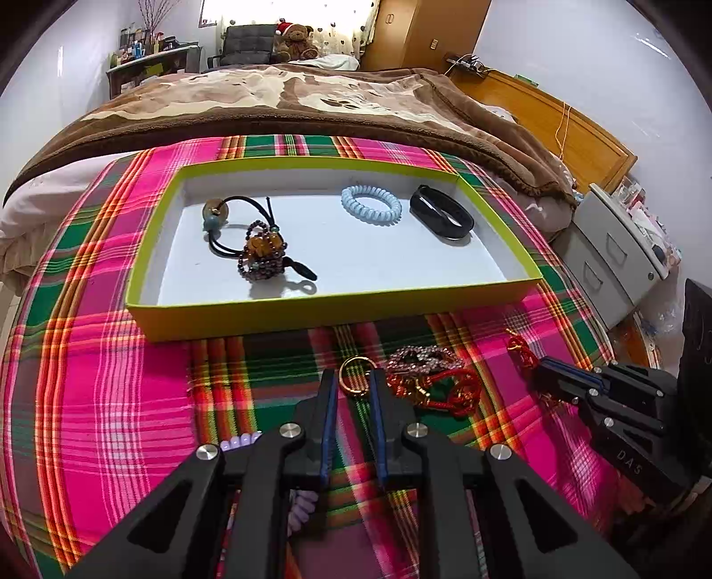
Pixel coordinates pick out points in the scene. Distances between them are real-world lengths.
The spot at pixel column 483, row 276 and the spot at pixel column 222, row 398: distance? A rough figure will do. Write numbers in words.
Twenty-one centimetres
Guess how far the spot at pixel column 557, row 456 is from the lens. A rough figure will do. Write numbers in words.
Thirteen centimetres
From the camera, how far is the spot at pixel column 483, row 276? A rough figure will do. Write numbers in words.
Twenty-one centimetres
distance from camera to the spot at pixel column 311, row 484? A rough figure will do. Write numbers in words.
Six centimetres
